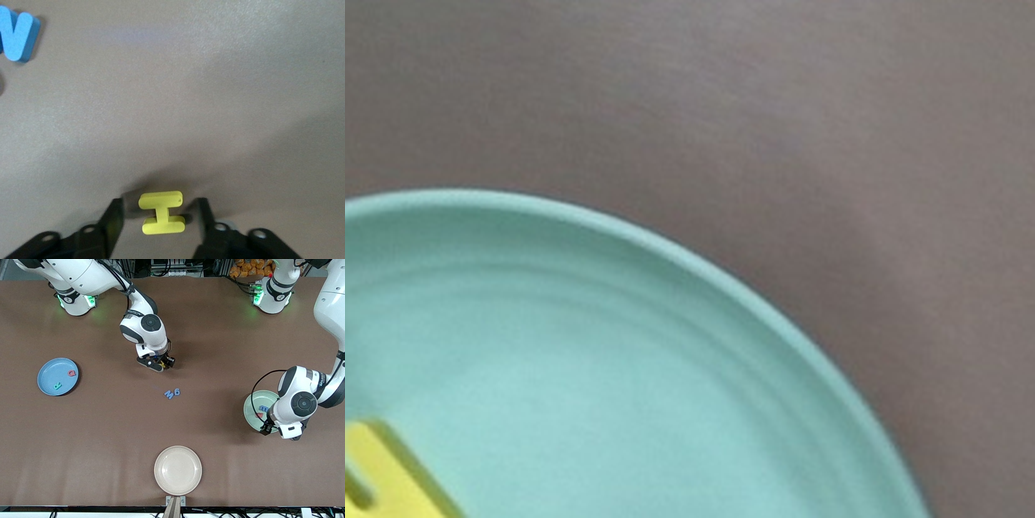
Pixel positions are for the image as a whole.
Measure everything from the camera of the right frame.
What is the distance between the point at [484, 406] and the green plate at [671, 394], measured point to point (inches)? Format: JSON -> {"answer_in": 1.7}
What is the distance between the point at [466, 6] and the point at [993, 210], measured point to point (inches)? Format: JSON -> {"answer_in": 4.7}
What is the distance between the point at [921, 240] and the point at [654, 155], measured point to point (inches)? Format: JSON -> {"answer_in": 2.3}
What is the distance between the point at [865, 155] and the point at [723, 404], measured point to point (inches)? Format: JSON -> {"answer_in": 2.3}
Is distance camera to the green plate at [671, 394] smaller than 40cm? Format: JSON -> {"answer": true}
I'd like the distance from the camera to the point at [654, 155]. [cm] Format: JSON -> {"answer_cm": 21.2}
